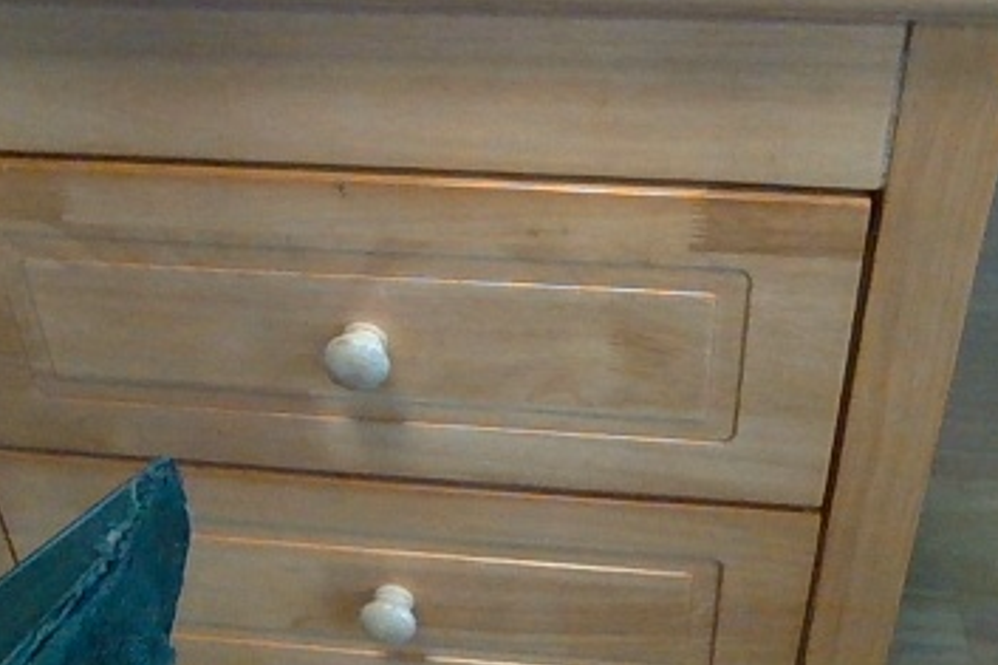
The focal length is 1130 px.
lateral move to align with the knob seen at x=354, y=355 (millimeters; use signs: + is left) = 78
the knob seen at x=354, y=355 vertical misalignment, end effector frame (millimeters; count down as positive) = 184
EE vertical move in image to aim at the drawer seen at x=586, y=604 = down
